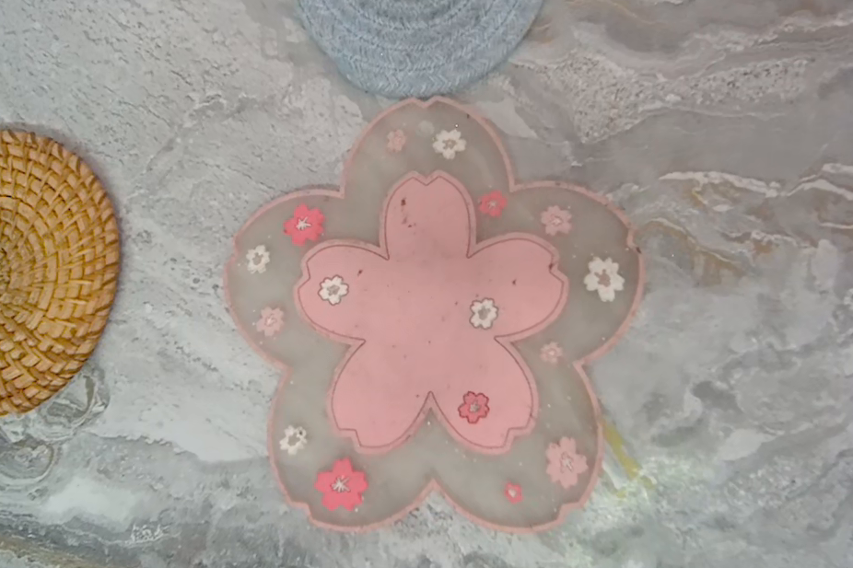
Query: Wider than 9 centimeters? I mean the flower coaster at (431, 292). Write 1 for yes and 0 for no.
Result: 1
